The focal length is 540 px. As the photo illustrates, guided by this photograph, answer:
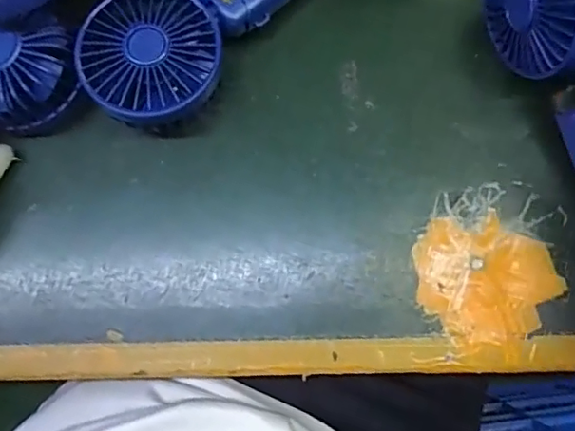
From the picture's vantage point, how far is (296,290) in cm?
33.9

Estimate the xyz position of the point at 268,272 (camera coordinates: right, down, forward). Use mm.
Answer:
(-12, 36, 341)

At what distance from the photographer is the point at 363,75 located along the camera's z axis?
360 millimetres

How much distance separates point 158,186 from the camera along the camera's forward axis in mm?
355

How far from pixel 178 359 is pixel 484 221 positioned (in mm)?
208

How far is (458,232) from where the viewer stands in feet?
1.110

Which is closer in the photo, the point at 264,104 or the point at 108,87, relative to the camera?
the point at 108,87

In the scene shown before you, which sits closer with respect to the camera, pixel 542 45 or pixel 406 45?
pixel 542 45

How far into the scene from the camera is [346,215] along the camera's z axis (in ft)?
1.128

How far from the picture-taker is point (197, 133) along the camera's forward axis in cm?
35.6

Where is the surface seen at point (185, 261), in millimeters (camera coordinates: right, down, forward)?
(-64, 29, 346)

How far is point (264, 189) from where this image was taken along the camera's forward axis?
35.0 centimetres

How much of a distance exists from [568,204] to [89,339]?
31.0 cm

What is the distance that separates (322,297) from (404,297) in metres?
0.050

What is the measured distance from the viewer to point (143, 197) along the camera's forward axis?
13.96 inches

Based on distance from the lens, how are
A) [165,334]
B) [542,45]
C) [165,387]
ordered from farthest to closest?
[165,387], [165,334], [542,45]

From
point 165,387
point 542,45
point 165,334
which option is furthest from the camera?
point 165,387

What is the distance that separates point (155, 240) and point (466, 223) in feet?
0.649

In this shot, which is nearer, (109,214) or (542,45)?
(542,45)

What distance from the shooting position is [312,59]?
36.5cm

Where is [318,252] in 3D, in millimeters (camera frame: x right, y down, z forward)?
(20, 23, 341)

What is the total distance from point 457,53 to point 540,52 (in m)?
0.063

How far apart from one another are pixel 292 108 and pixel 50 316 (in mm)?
201
